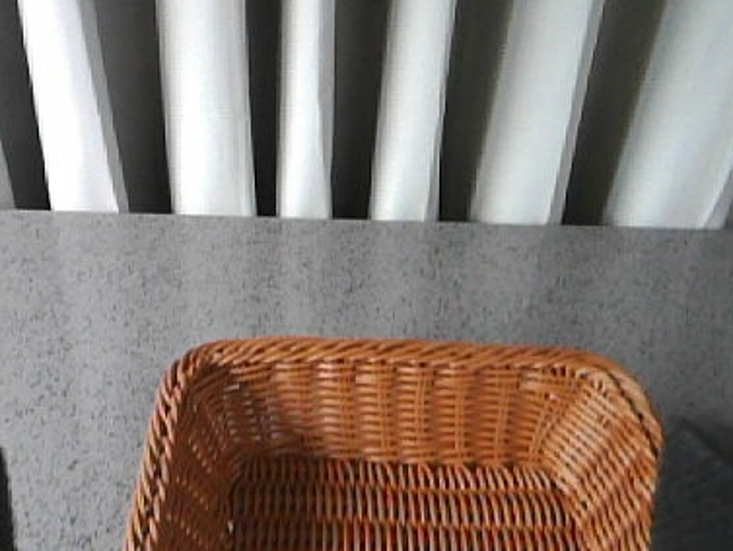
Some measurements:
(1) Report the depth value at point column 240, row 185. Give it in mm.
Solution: About 697 millimetres.
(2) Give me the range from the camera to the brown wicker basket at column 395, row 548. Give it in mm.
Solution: About 468 millimetres.
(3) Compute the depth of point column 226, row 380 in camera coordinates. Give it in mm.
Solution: About 495 millimetres.
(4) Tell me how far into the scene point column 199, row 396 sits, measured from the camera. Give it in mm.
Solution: About 486 millimetres.
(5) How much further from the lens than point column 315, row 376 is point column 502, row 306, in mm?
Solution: About 136 millimetres.
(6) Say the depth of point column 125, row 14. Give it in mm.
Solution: About 637 millimetres.
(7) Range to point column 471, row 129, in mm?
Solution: About 696 millimetres.
